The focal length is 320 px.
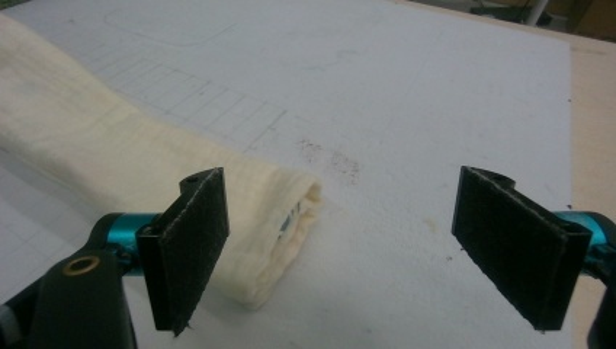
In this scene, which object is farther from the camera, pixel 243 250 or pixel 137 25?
pixel 137 25

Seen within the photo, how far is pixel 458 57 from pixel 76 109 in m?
0.323

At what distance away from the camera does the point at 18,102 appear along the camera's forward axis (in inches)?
8.00

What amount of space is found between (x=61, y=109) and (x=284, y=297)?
0.189 meters

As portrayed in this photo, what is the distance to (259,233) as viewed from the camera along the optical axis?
0.481ft

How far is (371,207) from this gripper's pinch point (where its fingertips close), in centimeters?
7.9

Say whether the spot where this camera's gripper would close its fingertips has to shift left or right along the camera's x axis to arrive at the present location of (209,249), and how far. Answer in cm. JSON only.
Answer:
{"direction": "left", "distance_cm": 3.6}

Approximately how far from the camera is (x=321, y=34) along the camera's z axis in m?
0.334

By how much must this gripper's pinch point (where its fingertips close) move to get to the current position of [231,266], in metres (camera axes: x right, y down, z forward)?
(-0.040, 0.032, 0.019)

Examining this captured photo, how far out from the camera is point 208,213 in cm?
8.9

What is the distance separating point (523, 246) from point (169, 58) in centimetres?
31.3

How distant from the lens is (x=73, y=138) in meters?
0.187

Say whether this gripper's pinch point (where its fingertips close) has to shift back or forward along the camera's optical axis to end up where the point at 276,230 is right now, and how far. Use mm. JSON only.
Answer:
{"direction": "forward", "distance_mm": 32}

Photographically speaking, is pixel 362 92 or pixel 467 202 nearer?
pixel 467 202

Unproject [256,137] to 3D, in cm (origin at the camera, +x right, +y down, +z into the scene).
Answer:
(-3.6, -2.6, 22.3)

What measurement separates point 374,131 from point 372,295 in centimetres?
12.1

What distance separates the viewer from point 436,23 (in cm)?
35.8

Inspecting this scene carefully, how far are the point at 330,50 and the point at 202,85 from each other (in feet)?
0.423

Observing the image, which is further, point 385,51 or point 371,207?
point 385,51

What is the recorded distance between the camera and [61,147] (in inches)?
7.04

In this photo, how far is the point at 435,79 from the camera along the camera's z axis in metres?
0.279

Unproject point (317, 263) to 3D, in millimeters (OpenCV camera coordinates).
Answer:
(5, 46, 161)

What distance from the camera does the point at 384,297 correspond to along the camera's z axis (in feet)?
0.493

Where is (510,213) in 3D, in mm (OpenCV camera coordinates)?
(51, 10, 79)

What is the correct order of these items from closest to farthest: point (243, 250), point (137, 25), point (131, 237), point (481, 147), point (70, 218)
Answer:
point (131, 237)
point (243, 250)
point (70, 218)
point (481, 147)
point (137, 25)

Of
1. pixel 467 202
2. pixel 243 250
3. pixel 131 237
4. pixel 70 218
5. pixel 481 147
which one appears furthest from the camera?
pixel 481 147

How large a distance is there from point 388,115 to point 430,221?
3.80 inches
